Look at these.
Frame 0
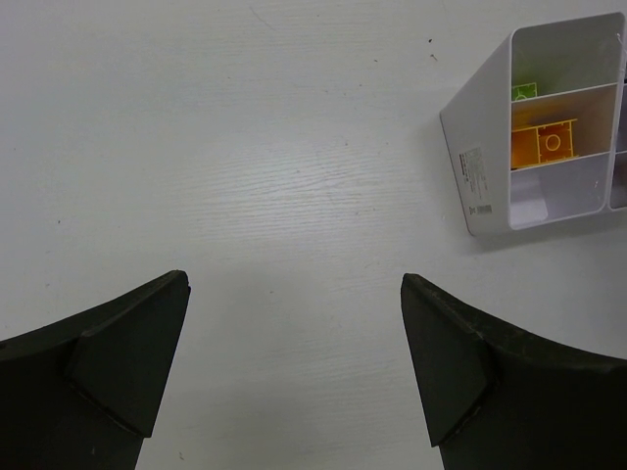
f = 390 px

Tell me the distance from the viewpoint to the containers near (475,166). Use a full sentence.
In this image, the depth of the containers near (475,166) is roughly 0.36 m.
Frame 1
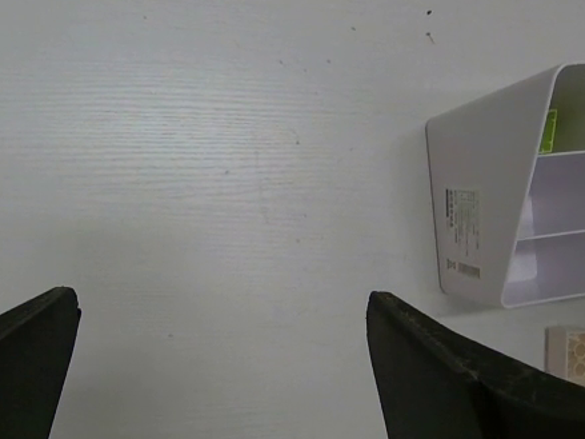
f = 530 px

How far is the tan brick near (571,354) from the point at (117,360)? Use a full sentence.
The estimated distance from the point at (117,360) to the tan brick near (571,354) is 0.36 m.
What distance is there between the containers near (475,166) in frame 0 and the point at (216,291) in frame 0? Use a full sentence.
Taking depth into account, the containers near (475,166) in frame 0 and the point at (216,291) in frame 0 are 0.27 m apart.
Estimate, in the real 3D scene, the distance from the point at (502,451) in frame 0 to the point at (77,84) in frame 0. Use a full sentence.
Measured in 3D, the distance from the point at (502,451) in frame 0 to the point at (77,84) in frame 0 is 0.46 m.
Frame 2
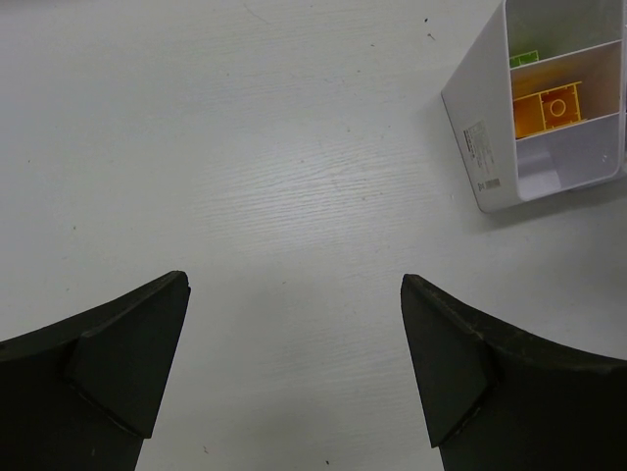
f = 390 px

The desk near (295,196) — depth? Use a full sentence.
Along the camera's viewing axis, the desk near (295,196) is 0.39 m out.
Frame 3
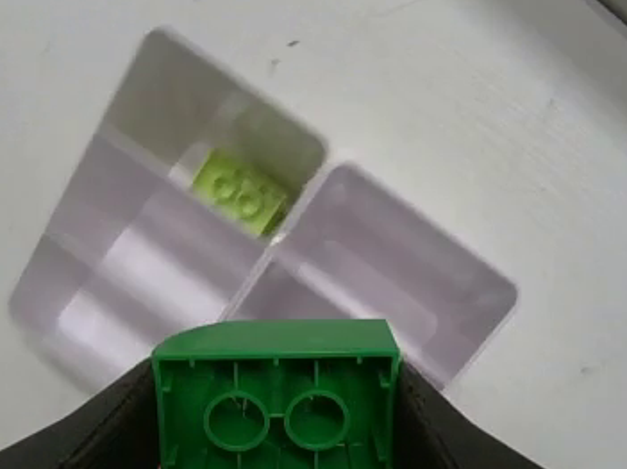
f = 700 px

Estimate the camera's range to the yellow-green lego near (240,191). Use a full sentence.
The range from the camera to the yellow-green lego near (240,191) is 0.38 m.
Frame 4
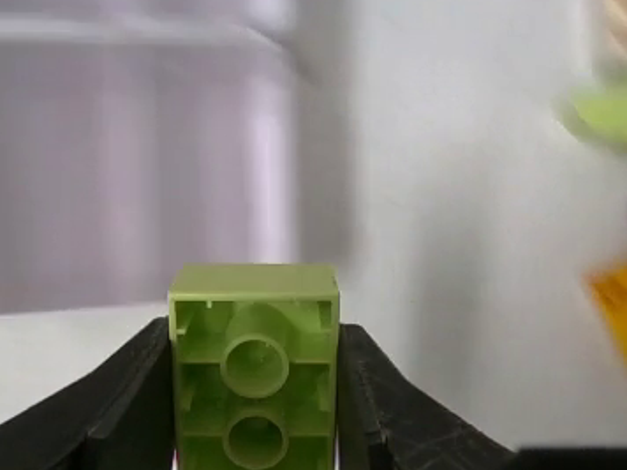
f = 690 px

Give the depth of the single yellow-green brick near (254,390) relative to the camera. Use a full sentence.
From the lens, the single yellow-green brick near (254,390) is about 0.13 m away.
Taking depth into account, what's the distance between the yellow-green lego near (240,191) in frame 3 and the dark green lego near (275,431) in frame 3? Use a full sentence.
Between the yellow-green lego near (240,191) in frame 3 and the dark green lego near (275,431) in frame 3, the distance is 0.25 m.
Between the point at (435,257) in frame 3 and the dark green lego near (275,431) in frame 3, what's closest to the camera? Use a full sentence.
Looking at the point at (435,257) in frame 3 and the dark green lego near (275,431) in frame 3, what sits nearer the lens is the dark green lego near (275,431) in frame 3.
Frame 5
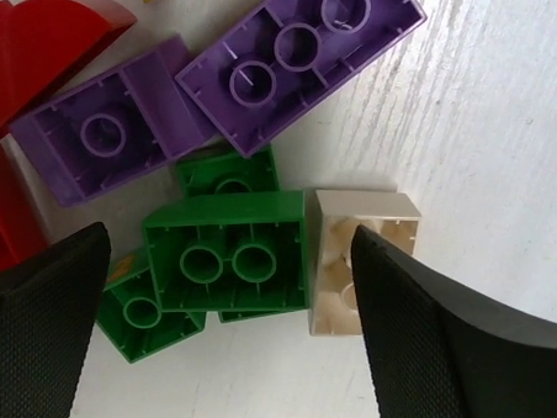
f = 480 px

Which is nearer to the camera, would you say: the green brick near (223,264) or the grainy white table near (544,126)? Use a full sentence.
Between the grainy white table near (544,126) and the green brick near (223,264), the nearer to the camera turns out to be the green brick.
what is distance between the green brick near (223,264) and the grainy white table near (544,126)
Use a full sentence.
The vector from the green brick near (223,264) to the grainy white table near (544,126) has a length of 0.12 m.
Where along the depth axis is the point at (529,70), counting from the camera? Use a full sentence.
The point at (529,70) lies at roughly 0.16 m from the camera.
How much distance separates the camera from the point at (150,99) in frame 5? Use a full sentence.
Along the camera's viewing axis, the point at (150,99) in frame 5 is 0.13 m out.
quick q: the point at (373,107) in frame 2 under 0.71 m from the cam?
yes
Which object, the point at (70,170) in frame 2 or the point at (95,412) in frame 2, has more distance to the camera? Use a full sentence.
Out of the point at (70,170) in frame 2 and the point at (95,412) in frame 2, the one further from the camera is the point at (70,170) in frame 2.
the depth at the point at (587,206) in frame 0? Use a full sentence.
Measured from the camera, the point at (587,206) in frame 0 is 0.35 m away.
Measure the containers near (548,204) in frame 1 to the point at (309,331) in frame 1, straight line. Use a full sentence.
From the containers near (548,204) in frame 1 to the point at (309,331) in frame 1 it is 0.21 m.
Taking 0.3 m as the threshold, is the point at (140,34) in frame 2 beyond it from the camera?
yes
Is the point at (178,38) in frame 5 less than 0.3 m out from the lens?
yes
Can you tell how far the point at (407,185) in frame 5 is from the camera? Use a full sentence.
Measured from the camera, the point at (407,185) in frame 5 is 0.17 m away.
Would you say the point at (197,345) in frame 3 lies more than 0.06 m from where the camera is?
yes
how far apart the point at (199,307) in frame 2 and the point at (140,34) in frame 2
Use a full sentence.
From the point at (199,307) in frame 2 to the point at (140,34) in frame 2 it is 0.30 m.
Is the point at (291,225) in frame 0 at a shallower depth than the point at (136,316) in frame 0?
no
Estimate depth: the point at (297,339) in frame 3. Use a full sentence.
The point at (297,339) in frame 3 has a depth from the camera of 0.14 m.
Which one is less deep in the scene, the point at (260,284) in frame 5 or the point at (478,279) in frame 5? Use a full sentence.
Of the point at (478,279) in frame 5 and the point at (260,284) in frame 5, the one nearer the lens is the point at (260,284) in frame 5.
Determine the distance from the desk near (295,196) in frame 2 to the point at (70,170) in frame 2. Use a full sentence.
The 3D distance between the desk near (295,196) in frame 2 and the point at (70,170) in frame 2 comes to 0.23 m.
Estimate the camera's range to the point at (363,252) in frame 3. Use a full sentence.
The range from the camera to the point at (363,252) in frame 3 is 0.40 m.
